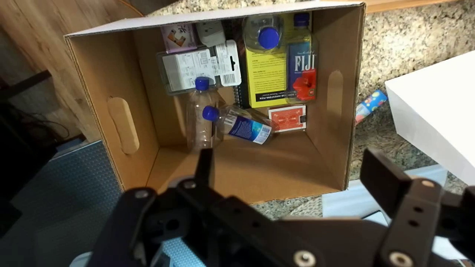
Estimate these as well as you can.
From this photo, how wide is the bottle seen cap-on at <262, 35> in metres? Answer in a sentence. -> From the image, the width of the bottle seen cap-on at <262, 35> is estimated at 0.031 m.
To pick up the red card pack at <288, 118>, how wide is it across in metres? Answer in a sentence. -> The red card pack at <288, 118> has a width of 0.087 m.
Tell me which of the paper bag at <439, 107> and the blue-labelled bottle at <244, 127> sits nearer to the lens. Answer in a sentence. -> Looking at the paper bag at <439, 107> and the blue-labelled bottle at <244, 127>, what sits nearer the lens is the paper bag.
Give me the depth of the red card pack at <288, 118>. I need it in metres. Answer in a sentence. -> The distance from the camera to the red card pack at <288, 118> is 0.678 m.
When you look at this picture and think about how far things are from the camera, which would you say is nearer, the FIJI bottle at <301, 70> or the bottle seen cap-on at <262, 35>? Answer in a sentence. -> Of the FIJI bottle at <301, 70> and the bottle seen cap-on at <262, 35>, the lower depth value goes to the bottle seen cap-on.
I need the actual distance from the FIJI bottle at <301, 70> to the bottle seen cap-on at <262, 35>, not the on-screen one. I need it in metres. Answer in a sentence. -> Taking depth into account, the FIJI bottle at <301, 70> and the bottle seen cap-on at <262, 35> are 0.169 m apart.
